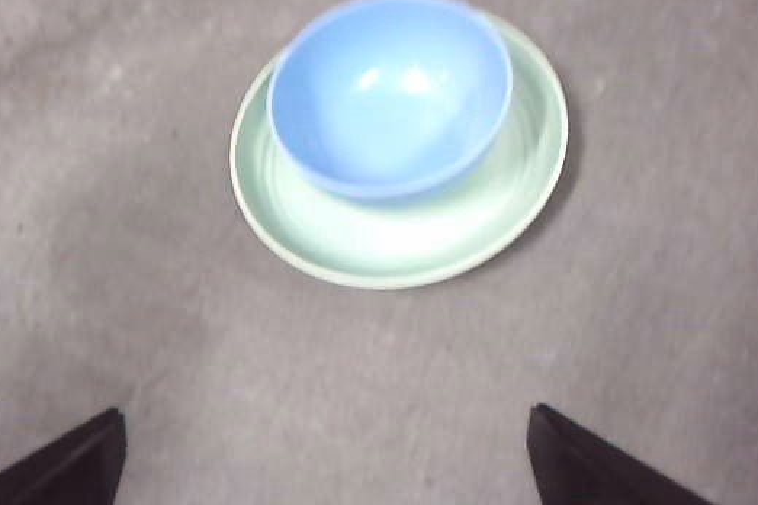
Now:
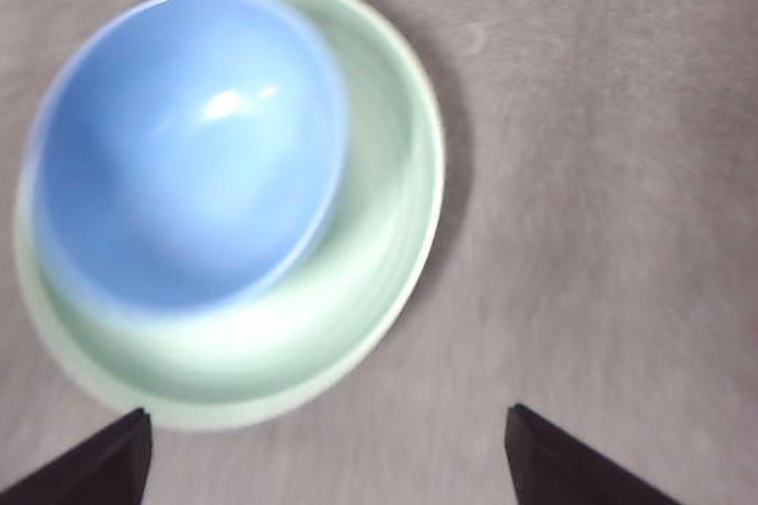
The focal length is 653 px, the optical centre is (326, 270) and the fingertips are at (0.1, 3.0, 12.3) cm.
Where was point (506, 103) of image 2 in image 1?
[611, 131]
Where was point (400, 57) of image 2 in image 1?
[548, 76]
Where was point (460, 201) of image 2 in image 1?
[567, 189]
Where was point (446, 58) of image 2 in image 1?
[574, 95]
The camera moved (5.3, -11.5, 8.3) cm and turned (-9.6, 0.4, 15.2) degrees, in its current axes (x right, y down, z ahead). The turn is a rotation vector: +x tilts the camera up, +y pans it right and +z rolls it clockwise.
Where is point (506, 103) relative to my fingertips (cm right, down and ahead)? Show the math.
Match in image 1: (611, 131)
Lens distortion: small
Corrected for the turn = (611, 131) rotated by (9.6, -0.4, -15.2) degrees = (559, -62)
Disparity in y = -62 − 103 = -165 px
Pixels from centre = -62 − 270 = -332 px
Depth = (focal length × move down − pixels from centre × move ahead) / disparity = (653 × (-11.5) − (-332) × 8.3) / (-165) = (-7509.5 − (-2755.6)) / (-165) = -4753.9 / (-165) = 28.8 cm
Right of the camera = (x − centre x) × depth / focal length = (506 − 326) × 28.8 / 653 = 7.9 cm
Down from the camera = (y − centre y) × depth / focal length = (103 − 270) × 28.8 / 653 = -7.4 cm
Offset = (right, down, depth) − fingertips = (7.9, -7.4, 28.8) − (0.1, 3.0, 12.3) = (7.8, -10.4, 16.5) cm
Is that point where the fingertips would close? no
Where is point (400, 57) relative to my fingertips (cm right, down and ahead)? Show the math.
Match in image 1: (548, 76)
Lens distortion: small
Corrected for the turn = (548, 76) rotated by (9.6, -0.4, -15.2) degrees = (481, -105)
Disparity in y = -105 − 57 = -162 px
Pixels from centre = -105 − 270 = -375 px
Depth = (focal length × move down − pixels from centre × move ahead) / disparity = (653 × (-11.5) − (-375) × 8.3) / (-162) = (-7509.5 − (-3112.5)) / (-162) = -4397 / (-162) = 27.1 cm
Right of the camera = (x − centre x) × depth / focal length = (400 − 326) × 27.1 / 653 = 3.1 cm
Down from the camera = (y − centre y) × depth / focal length = (57 − 270) × 27.1 / 653 = -8.8 cm
Offset = (right, down, depth) − fingertips = (3.1, -8.8, 27.1) − (0.1, 3.0, 12.3) = (3.0, -11.8, 14.8) cm
Is that point where the fingertips would close? no
